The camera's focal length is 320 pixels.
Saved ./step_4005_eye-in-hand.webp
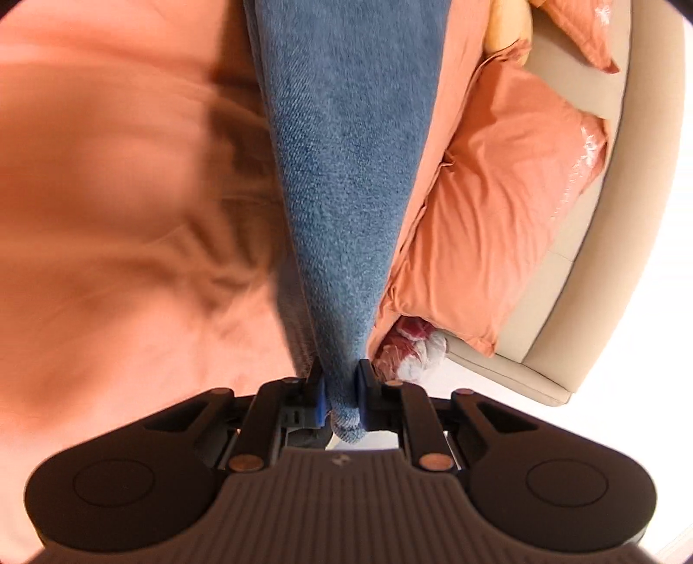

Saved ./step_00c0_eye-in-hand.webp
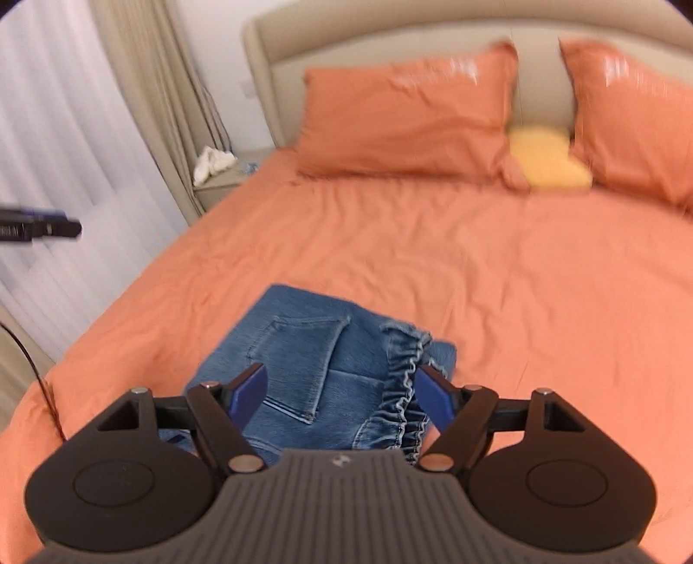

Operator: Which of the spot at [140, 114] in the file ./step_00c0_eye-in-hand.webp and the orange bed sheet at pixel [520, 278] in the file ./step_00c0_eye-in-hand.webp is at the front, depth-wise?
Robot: the orange bed sheet at pixel [520, 278] in the file ./step_00c0_eye-in-hand.webp
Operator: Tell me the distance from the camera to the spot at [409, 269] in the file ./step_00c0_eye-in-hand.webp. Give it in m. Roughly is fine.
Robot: approximately 0.53 m
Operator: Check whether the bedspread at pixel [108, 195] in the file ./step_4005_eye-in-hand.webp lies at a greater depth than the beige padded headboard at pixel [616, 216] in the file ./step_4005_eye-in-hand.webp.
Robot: no
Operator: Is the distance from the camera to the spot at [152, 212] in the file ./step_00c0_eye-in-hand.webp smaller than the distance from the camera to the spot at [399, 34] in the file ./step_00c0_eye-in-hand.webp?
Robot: no
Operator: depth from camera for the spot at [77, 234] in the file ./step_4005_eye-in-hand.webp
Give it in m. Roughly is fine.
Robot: approximately 0.12 m
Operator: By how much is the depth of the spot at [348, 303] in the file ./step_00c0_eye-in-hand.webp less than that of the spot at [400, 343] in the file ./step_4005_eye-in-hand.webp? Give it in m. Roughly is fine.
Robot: 0.29 m
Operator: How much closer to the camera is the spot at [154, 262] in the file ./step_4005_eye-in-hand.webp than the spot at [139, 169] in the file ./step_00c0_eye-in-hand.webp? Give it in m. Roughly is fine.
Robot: 0.90 m
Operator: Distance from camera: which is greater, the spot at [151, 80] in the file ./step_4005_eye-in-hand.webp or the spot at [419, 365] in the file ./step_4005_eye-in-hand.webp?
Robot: the spot at [419, 365] in the file ./step_4005_eye-in-hand.webp
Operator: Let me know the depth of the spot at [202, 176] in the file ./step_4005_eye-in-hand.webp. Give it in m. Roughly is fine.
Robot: approximately 0.17 m
